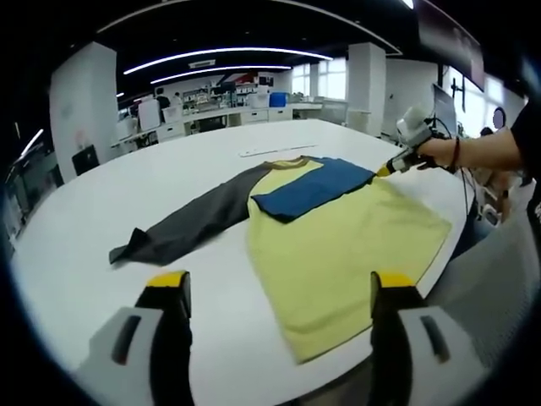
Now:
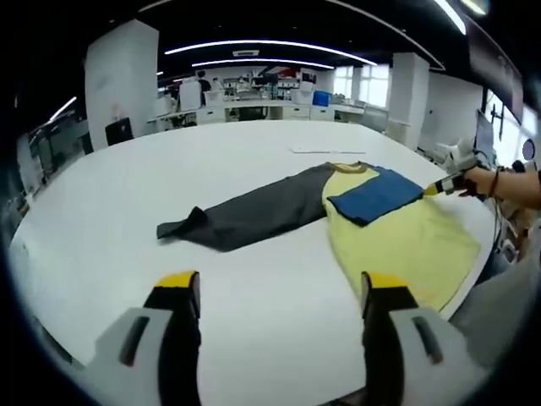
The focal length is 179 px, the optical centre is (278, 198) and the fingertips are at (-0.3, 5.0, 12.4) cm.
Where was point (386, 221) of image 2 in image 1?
[320, 212]
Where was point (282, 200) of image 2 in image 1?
[211, 207]
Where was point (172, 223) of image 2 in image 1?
[121, 247]
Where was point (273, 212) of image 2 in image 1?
[201, 221]
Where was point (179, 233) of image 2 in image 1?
[127, 256]
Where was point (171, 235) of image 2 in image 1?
[121, 258]
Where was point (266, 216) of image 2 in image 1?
[196, 225]
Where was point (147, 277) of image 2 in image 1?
[103, 300]
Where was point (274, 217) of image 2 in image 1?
[202, 226]
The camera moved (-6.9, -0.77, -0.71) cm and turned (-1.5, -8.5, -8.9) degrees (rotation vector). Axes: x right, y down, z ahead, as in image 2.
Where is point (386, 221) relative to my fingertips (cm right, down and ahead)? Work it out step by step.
Same point in image 1: (320, 212)
Lens distortion: too large to triangulate
Depth ~ 29.2 cm
Right of the camera ~ 20.5 cm
Down from the camera ~ 4.3 cm
Offset = (right, down, depth) - fingertips = (20.5, 4.3, 29.2) - (-0.3, 5.0, 12.4) = (20.8, -0.7, 16.8) cm
If I closed now, would that point be between the fingertips? no
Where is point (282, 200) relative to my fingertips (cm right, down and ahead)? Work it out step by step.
Same point in image 1: (211, 207)
Lens distortion: too large to triangulate
Depth ~ 32.9 cm
Right of the camera = (x - centre x) * depth / focal length = (282 - 278) * 32.9 / 179 = 0.7 cm
Down from the camera = (y - centre y) * depth / focal length = (200 - 198) * 32.9 / 179 = 0.4 cm
Offset = (right, down, depth) - fingertips = (0.7, 0.4, 32.9) - (-0.3, 5.0, 12.4) = (1.0, -4.6, 20.5) cm
If I closed now, would that point be between the fingertips? no
